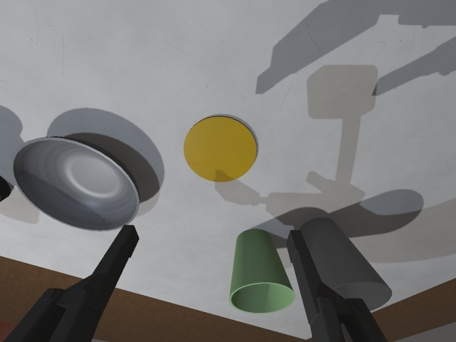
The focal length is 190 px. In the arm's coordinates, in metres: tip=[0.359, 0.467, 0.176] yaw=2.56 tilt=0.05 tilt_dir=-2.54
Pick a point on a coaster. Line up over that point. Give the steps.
Coaster: pixel (219, 149)
Where the gripper would land: (219, 149)
Gap right in the picture: about 0.000 m
Gap up in the picture: about 0.000 m
Picture right, in the arm's axes = (cos(yaw), sin(yaw)) = (cos(2.56), sin(2.56)) = (-0.836, 0.549)
Picture up, in the arm's axes = (-sin(yaw), cos(yaw)) = (-0.549, -0.836)
Move = gap right * picture right + gap up * picture up = 0.000 * (-0.836, 0.549) + 0.000 * (-0.549, -0.836) = (0.000, 0.000) m
New position = tip + move = (0.359, 0.467) + (0.000, 0.000) = (0.359, 0.467) m
Length of the move = sqrt(0.000^2 + 0.000^2) = 0.000 m
Lined up to begin with (within 0.02 m)? 0.000 < 0.02, so yes
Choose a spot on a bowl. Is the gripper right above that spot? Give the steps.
Bowl: pixel (75, 183)
Where the gripper would land: (219, 149)
Gap right in the picture: about -0.202 m
Gap up in the picture: about -0.059 m
Picture right, in the arm's axes = (cos(yaw), sin(yaw)) = (cos(2.56), sin(2.56)) = (-0.836, 0.549)
Picture up, in the arm's axes = (-sin(yaw), cos(yaw)) = (-0.549, -0.836)
Move = gap right * picture right + gap up * picture up = -0.202 * (-0.836, 0.549) + (-0.059) * (-0.549, -0.836) = (0.201, -0.062) m
New position = tip + move = (0.359, 0.467) + (0.201, -0.062) = (0.560, 0.405) m
Length of the move = sqrt(0.201^2 + (-0.062)^2) = 0.210 m
Lined up (within 0.02 m)? 0.210 >= 0.02, so no
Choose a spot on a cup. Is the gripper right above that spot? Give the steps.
Cup: pixel (258, 269)
Where the gripper would land: (219, 149)
Gap right in the picture: about 0.053 m
Gap up in the picture: about -0.140 m
Picture right, in the arm's axes = (cos(yaw), sin(yaw)) = (cos(2.56), sin(2.56)) = (-0.836, 0.549)
Picture up, in the arm's axes = (-sin(yaw), cos(yaw)) = (-0.549, -0.836)
Move = gap right * picture right + gap up * picture up = 0.053 * (-0.836, 0.549) + (-0.140) * (-0.549, -0.836) = (0.033, 0.146) m
New position = tip + move = (0.359, 0.467) + (0.033, 0.146) = (0.392, 0.613) m
Length of the move = sqrt(0.033^2 + 0.146^2) = 0.150 m
Lined up (within 0.02 m)? 0.150 >= 0.02, so no
